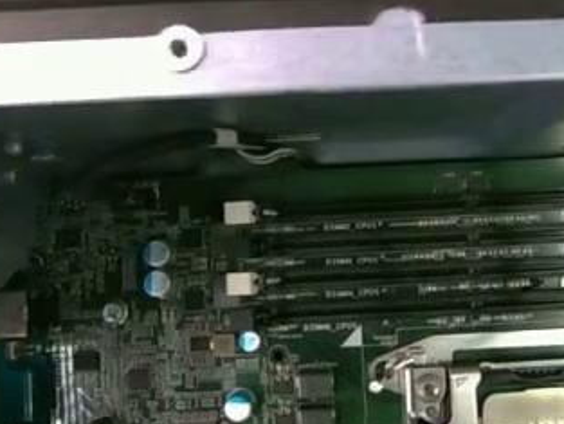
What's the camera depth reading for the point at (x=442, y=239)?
218 mm
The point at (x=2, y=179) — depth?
159 mm
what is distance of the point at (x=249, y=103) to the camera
81 mm
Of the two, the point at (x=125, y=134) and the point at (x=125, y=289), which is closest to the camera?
the point at (x=125, y=134)
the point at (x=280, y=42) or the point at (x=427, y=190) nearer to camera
the point at (x=280, y=42)
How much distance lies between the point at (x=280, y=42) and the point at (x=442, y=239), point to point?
155 mm
